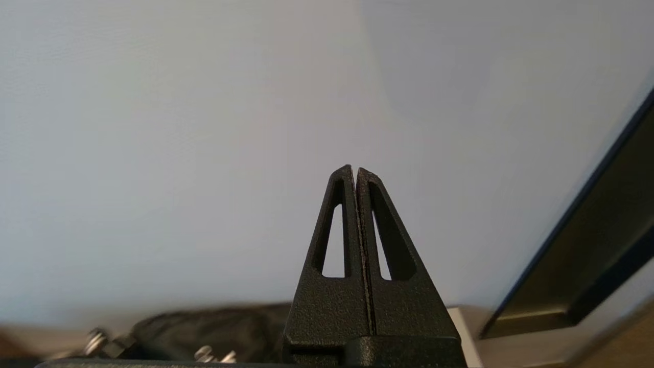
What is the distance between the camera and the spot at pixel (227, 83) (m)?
0.349 m
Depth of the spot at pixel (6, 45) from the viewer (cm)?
30.1 cm
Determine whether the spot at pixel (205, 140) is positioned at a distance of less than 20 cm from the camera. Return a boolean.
false
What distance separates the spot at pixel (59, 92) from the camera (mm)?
337 mm
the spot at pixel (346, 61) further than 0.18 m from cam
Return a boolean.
true
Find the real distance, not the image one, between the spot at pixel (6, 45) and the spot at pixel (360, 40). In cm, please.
32.9 cm
